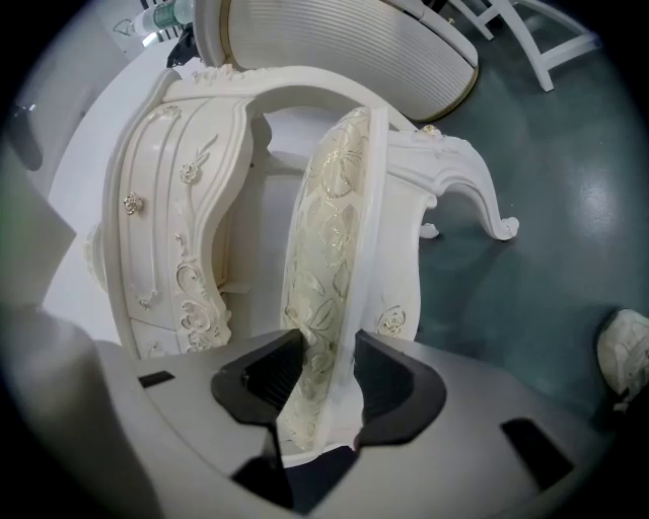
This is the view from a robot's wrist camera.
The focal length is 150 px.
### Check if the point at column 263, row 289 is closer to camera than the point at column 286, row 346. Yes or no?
no

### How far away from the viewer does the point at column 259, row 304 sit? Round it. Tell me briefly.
Roughly 53 centimeters.

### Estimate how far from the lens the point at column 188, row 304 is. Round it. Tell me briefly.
Around 18 centimeters.

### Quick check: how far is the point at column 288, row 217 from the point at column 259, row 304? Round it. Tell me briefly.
About 35 centimeters, straight-line.

